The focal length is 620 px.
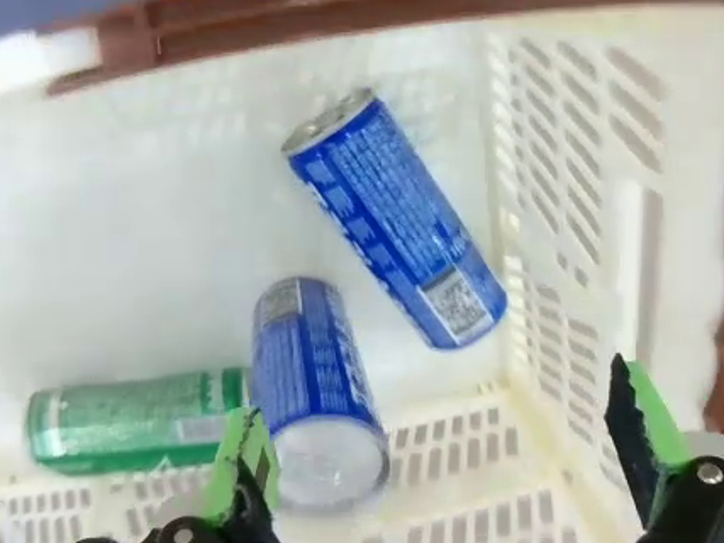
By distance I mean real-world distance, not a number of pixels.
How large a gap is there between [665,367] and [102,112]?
27.2 cm

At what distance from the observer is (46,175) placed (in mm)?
290

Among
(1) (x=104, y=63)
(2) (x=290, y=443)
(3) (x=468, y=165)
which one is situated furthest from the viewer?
(3) (x=468, y=165)

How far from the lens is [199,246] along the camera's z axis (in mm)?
317

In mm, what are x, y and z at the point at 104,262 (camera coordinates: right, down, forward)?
(-140, -4, 313)

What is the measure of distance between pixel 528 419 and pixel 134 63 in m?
0.300

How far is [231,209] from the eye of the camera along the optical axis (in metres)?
0.312

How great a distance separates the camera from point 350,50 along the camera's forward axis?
28.6cm

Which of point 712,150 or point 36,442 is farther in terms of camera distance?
point 36,442

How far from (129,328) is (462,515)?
0.673ft

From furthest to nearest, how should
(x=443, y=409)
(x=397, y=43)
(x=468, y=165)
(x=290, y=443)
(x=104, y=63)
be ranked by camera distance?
1. (x=443, y=409)
2. (x=468, y=165)
3. (x=397, y=43)
4. (x=290, y=443)
5. (x=104, y=63)

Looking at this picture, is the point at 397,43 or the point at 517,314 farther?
the point at 517,314

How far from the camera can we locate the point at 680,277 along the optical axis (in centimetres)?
16.2

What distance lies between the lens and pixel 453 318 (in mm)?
292

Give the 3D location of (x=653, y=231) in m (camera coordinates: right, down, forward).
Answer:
(0.090, -0.012, 0.176)

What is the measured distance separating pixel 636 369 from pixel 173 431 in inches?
9.69

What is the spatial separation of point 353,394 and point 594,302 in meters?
0.103

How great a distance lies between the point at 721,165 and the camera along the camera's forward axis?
0.132 metres

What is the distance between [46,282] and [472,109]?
0.249 meters

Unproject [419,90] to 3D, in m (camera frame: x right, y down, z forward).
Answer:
(0.028, -0.091, 0.299)

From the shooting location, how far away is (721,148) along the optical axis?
0.130m

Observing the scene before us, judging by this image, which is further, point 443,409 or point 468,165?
point 443,409

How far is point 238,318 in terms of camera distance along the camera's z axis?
1.108 ft
